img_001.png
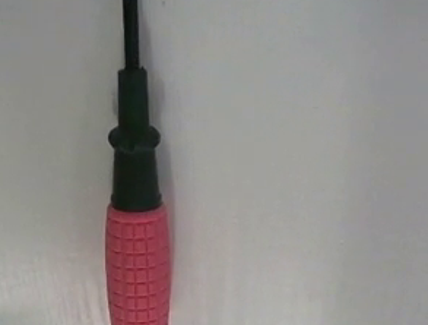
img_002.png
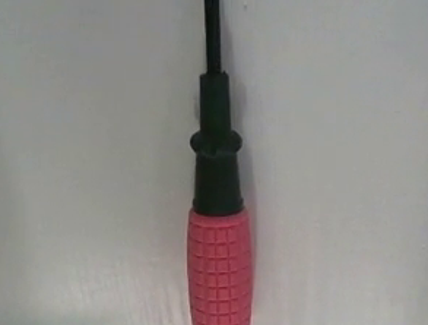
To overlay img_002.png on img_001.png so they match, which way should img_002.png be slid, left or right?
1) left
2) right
1
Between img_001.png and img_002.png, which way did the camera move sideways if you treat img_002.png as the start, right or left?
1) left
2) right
2
